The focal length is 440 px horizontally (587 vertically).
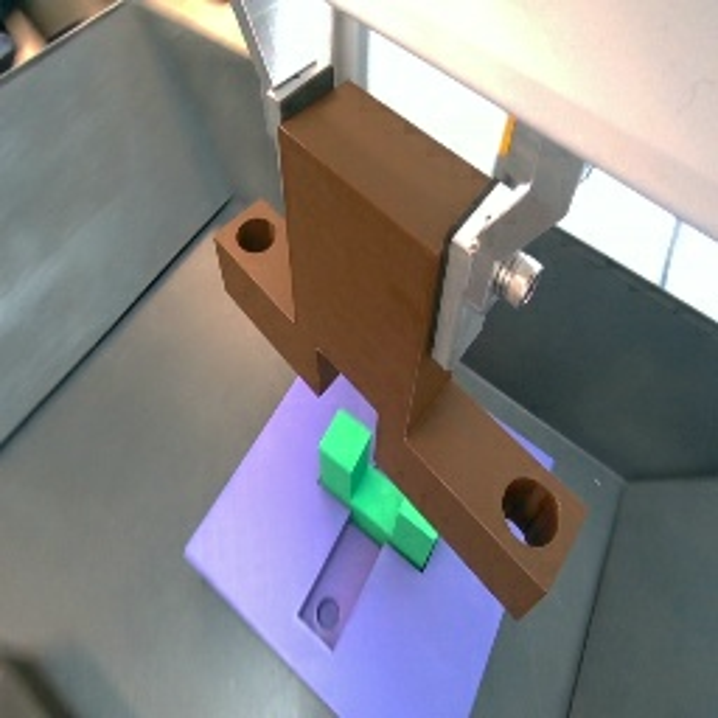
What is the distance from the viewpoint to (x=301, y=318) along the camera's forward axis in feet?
0.578

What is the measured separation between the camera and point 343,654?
32.0cm

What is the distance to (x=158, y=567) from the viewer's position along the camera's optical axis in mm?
393

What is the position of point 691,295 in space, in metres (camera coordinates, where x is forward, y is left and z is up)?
(0.382, -0.300, 0.041)

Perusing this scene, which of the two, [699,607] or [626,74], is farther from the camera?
[699,607]

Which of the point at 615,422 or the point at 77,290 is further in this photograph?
the point at 77,290

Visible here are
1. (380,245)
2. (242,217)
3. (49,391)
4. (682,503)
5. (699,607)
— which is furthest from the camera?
(49,391)

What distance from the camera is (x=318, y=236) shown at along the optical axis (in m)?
0.139

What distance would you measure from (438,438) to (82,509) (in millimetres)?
392

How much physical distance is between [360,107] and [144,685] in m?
0.382

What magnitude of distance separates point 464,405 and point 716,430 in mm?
326

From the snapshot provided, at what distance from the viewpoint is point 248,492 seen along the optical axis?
1.213 feet

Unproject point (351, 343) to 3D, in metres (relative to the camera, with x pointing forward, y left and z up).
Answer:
(0.155, 0.000, 0.004)

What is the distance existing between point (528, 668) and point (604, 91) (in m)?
0.396

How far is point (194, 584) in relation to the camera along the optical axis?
389mm

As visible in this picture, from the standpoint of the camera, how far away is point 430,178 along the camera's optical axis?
0.118 meters

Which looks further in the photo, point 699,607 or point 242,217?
point 699,607

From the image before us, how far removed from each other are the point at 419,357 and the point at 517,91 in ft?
0.217

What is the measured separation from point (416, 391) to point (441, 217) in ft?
0.154

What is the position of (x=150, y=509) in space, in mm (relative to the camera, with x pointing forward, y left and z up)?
(415, 192, -108)

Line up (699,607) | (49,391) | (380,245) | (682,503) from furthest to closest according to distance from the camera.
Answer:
(49,391) > (682,503) > (699,607) > (380,245)

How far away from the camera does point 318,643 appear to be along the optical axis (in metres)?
0.323

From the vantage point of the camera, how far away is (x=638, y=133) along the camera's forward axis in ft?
0.205
